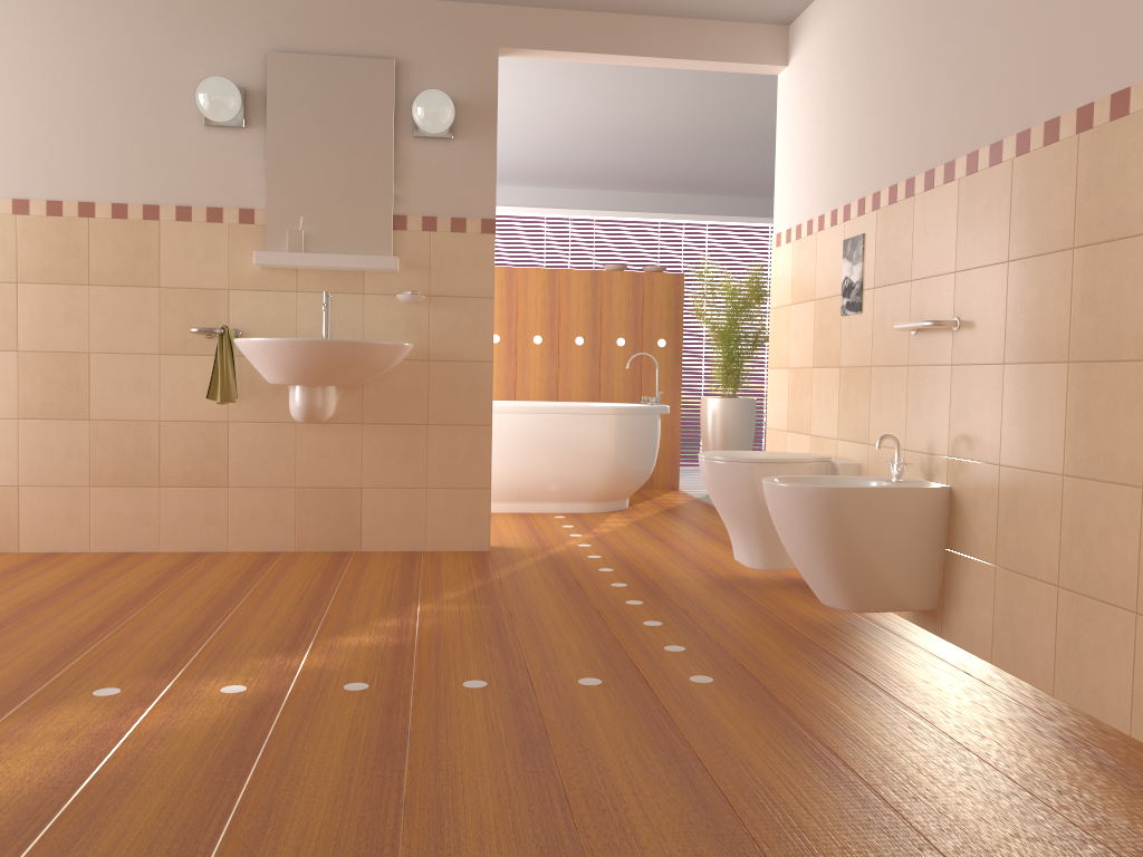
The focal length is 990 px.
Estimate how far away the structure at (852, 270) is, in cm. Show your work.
Edge pixels: (854, 236), (851, 314)
Actual size ~ 28.2 cm
Apparent size = sqrt((854 - 851)**2 + (314 - 236)**2) = 78 px
Distance = focal length * actual size / apparent size = 990 * 28.2 / 78 = 357.9 cm
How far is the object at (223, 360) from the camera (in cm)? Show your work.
Edge pixels: (232, 329), (218, 403)
Actual size ~ 29.4 cm
Apparent size = sqrt((232 - 218)**2 + (403 - 329)**2) = 75 px
Distance = focal length * actual size / apparent size = 990 * 29.4 / 75 = 388.1 cm
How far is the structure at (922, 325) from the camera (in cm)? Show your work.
Edge pixels: (894, 329), (960, 323)
Actual size ~ 19.6 cm
Apparent size = sqrt((960 - 894)**2 + (329 - 323)**2) = 66 px
Distance = focal length * actual size / apparent size = 990 * 19.6 / 66 = 294.0 cm
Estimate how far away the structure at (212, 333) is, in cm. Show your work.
Edge pixels: (190, 332), (241, 333)
Actual size ~ 19.8 cm
Apparent size = sqrt((241 - 190)**2 + (333 - 332)**2) = 51 px
Distance = focal length * actual size / apparent size = 990 * 19.8 / 51 = 384.4 cm
